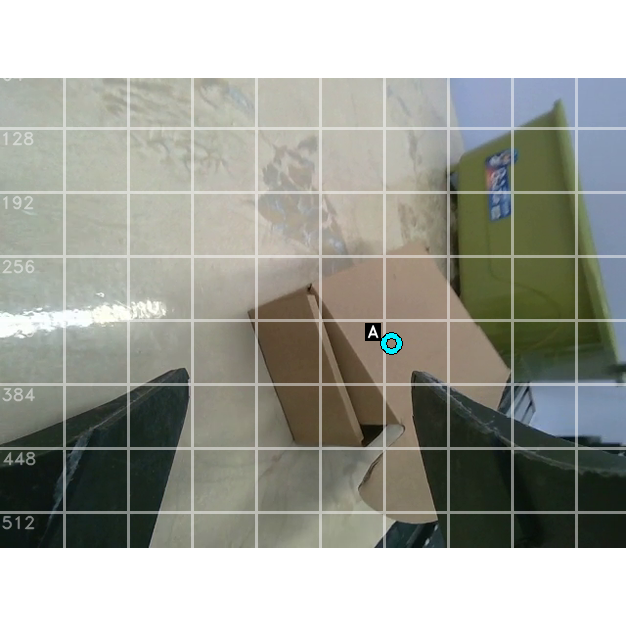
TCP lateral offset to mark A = right by 0.053 metres
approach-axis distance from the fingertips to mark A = 0.063 metres
